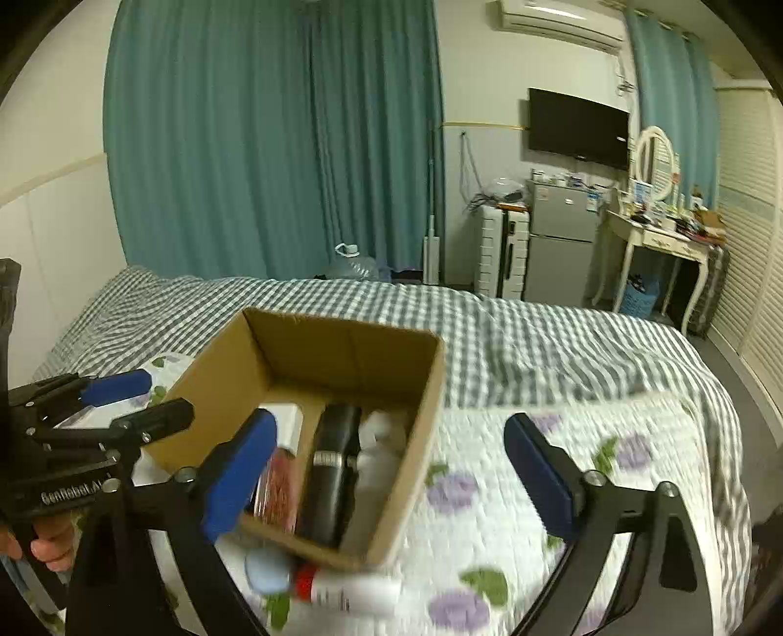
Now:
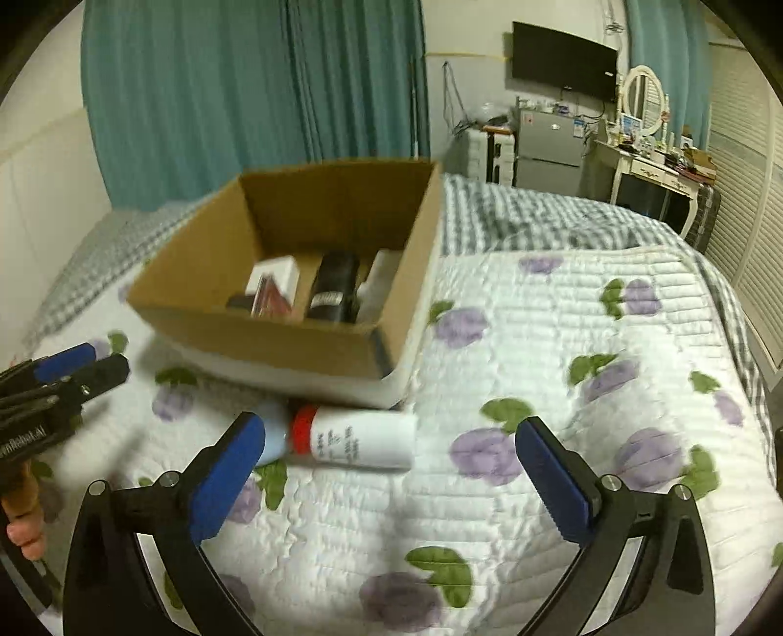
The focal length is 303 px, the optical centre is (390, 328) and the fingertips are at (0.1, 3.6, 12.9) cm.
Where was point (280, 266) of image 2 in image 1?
[284, 411]
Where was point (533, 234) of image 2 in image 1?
[538, 386]
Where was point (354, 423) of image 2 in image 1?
[348, 587]
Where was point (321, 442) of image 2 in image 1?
[319, 596]
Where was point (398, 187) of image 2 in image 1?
[405, 352]
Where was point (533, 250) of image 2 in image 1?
[536, 405]
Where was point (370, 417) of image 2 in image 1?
[362, 583]
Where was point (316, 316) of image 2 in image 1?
[317, 480]
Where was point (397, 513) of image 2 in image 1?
out of view
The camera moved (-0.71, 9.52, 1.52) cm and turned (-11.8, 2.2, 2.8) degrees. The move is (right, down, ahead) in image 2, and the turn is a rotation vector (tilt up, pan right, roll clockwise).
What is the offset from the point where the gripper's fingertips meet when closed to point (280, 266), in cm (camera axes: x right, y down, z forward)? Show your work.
Match in image 1: (284, 411)
Lens distortion: too large to triangulate
Estimated depth ≈ 28.7 cm
Right of the camera ≈ -11.2 cm
Down from the camera ≈ -6.3 cm
From the fingertips = (right, down, depth) − fingertips = (-11.2, -6.3, 28.7) − (0.1, 3.6, 12.9) = (-11.3, -9.9, 15.8) cm
Between the fingers? no
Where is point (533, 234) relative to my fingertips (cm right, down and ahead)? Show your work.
Match in image 1: (538, 386)
Lens distortion: too large to triangulate
Estimated depth ≈ 29.4 cm
Right of the camera ≈ 15.7 cm
Down from the camera ≈ -10.3 cm
From the fingertips = (right, down, depth) − fingertips = (15.7, -10.3, 29.4) − (0.1, 3.6, 12.9) = (15.6, -13.9, 16.5) cm
Between the fingers? no
